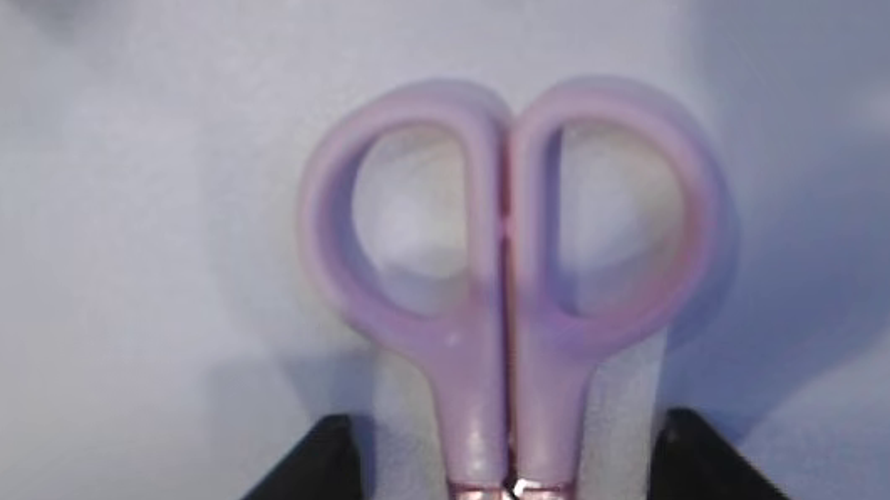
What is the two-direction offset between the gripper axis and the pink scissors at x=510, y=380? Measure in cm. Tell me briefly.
Move the gripper 0.1 cm to the right and 1.2 cm up.
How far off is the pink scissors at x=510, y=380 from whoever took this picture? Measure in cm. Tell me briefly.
That's 11.2 cm.
